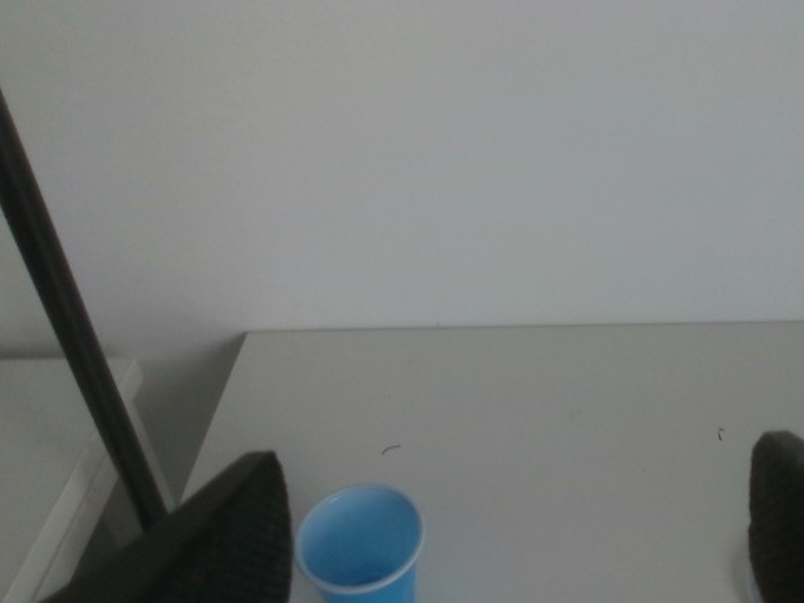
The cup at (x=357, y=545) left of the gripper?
Yes.
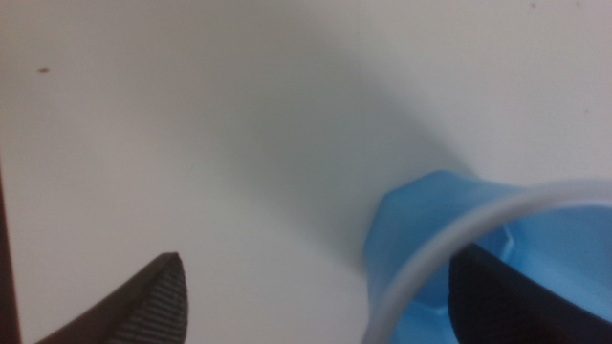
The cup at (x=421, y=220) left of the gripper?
No.
